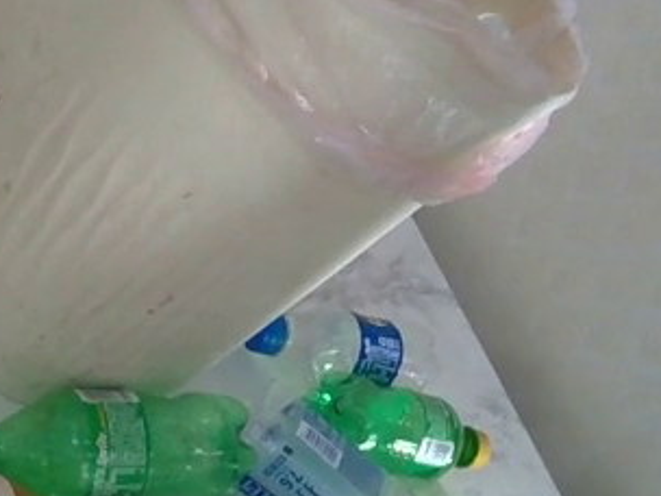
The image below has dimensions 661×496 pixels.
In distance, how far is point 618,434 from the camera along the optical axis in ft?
2.588

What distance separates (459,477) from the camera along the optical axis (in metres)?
0.670

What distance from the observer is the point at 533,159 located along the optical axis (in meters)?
0.868

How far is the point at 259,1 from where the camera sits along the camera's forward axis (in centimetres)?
27.7

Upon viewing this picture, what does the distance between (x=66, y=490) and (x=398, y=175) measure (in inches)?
8.62

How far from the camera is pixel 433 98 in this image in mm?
291

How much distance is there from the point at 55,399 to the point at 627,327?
1.828 feet

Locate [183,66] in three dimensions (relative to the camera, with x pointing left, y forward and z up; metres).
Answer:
(0.052, 0.301, 0.063)

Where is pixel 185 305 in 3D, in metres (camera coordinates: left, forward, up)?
(0.068, 0.393, -0.027)

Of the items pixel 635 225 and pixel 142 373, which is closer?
pixel 142 373

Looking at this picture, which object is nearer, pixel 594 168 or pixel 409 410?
pixel 409 410

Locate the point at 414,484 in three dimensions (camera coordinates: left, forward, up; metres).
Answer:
(-0.062, 0.628, -0.176)

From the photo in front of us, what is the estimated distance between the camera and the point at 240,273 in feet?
1.247

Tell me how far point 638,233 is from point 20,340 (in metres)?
0.580

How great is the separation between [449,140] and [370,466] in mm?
275

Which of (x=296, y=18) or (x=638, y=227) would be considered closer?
(x=296, y=18)

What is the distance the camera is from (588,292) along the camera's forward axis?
2.690ft

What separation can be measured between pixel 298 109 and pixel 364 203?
6.4 cm

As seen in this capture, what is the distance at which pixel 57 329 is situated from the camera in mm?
401

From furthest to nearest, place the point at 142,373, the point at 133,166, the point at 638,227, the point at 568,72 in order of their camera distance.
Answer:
the point at 638,227
the point at 142,373
the point at 568,72
the point at 133,166

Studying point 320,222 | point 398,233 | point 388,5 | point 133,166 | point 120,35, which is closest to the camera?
point 388,5

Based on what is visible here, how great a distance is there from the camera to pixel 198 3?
284 millimetres

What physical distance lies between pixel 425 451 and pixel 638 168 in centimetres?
37.2
